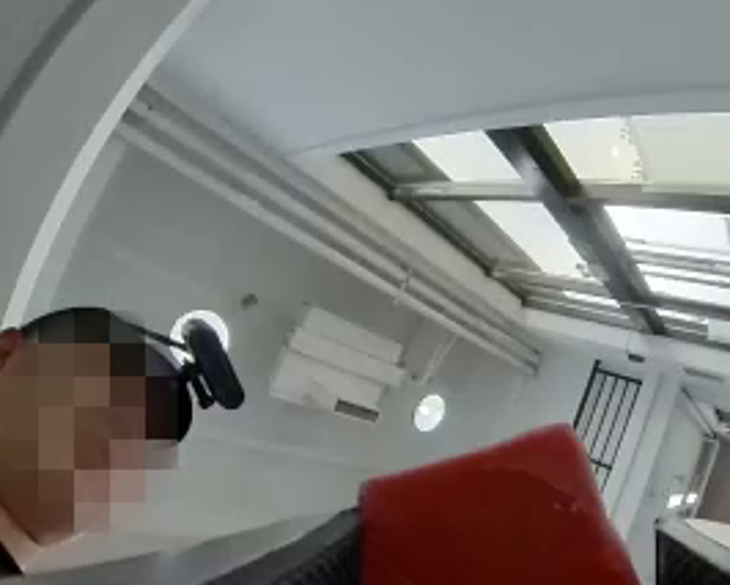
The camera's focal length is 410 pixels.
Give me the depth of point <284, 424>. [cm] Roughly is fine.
537 centimetres
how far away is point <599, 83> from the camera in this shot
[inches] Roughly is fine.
47 inches
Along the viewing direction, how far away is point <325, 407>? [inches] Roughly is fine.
190 inches
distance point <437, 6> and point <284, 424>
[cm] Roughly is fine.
502 centimetres
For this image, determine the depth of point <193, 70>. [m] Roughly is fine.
2.81 metres
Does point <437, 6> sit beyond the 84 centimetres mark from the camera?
yes
